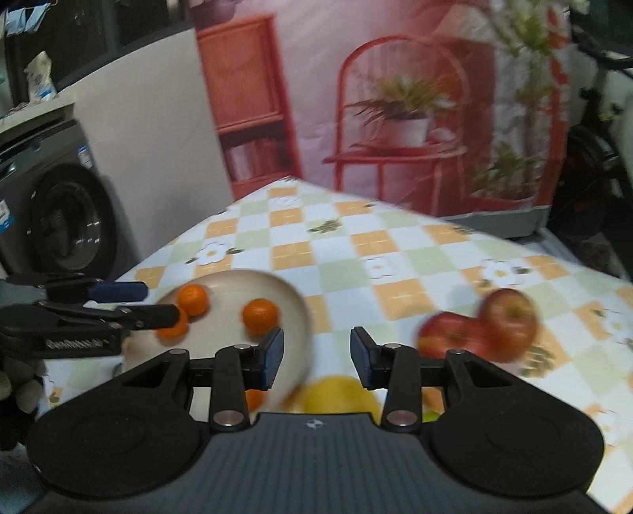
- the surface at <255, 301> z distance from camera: 272 millimetres
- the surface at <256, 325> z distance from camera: 263 millimetres
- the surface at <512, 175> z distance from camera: 855 millimetres
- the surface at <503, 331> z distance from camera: 193 millimetres
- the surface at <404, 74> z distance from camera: 656 millimetres
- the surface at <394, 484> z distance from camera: 38 millimetres
